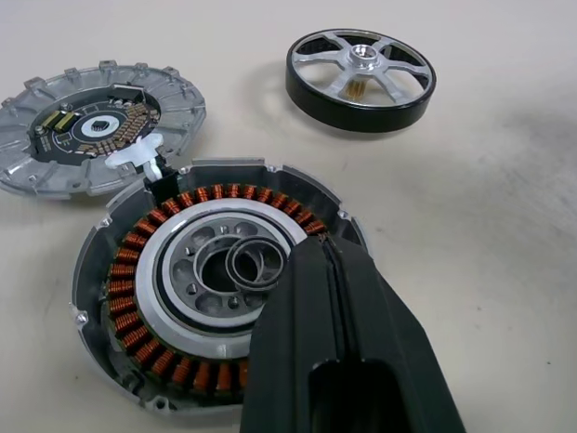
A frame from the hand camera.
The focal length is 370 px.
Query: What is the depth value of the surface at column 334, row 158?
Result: 7.6 inches
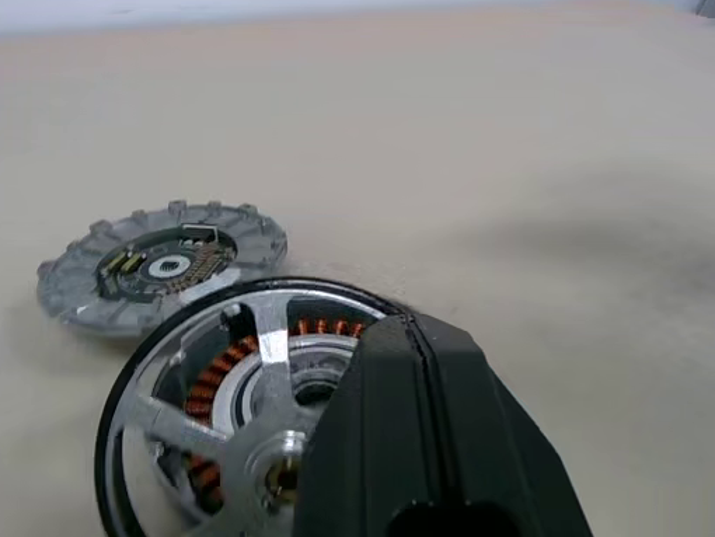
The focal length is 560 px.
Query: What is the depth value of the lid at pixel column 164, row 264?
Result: 8.6 inches
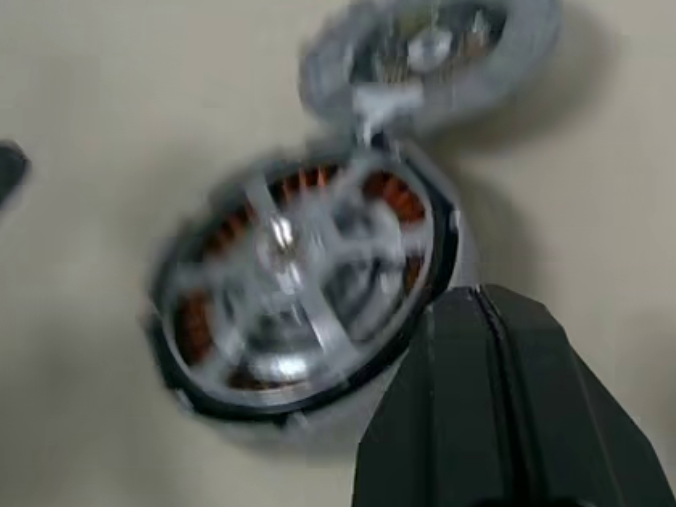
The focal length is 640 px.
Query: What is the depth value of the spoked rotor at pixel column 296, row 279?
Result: 7.1 inches
